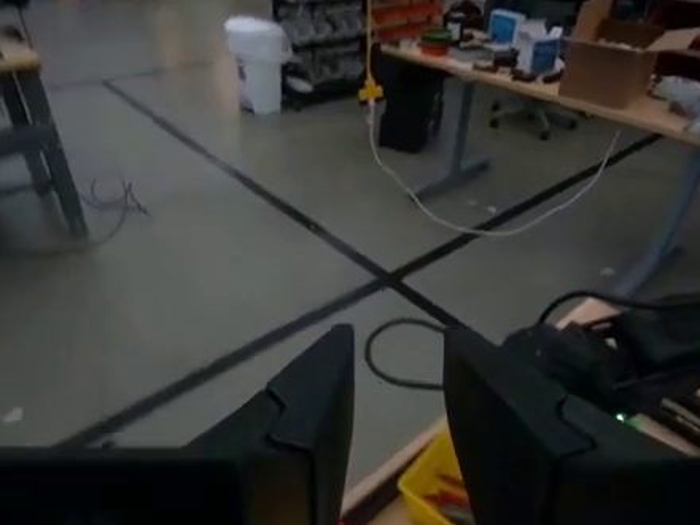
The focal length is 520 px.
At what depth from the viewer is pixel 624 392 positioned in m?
0.41

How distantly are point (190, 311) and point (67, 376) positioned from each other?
1.620ft

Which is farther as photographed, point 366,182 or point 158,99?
point 158,99

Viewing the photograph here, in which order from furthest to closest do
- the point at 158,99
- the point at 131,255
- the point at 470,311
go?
the point at 158,99
the point at 131,255
the point at 470,311

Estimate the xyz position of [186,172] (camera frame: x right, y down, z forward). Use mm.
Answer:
(-976, -538, 3104)

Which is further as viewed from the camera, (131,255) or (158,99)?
(158,99)

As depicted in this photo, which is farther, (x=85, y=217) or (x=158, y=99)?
(x=158, y=99)

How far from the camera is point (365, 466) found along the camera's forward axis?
1.55 metres

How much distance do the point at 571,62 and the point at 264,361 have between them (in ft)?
5.70

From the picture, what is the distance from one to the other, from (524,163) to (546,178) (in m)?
0.26

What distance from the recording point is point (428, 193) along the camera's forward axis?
305.6cm

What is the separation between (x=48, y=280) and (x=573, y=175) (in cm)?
302.1

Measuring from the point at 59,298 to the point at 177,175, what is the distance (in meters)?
1.17

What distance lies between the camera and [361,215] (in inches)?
110.42

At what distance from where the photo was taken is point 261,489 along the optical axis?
1.53 inches

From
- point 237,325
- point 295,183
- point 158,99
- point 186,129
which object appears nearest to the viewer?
point 237,325

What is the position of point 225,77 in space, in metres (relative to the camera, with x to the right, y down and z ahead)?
(-1.123, -1.668, 4.653)

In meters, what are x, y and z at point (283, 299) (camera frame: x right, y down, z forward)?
(-0.278, 0.158, 2.183)

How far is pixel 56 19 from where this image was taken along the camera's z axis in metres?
5.49

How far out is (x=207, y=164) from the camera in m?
3.20

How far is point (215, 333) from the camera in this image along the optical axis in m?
1.99

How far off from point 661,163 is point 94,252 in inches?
140.79

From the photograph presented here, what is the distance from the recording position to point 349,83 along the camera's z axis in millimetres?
4458
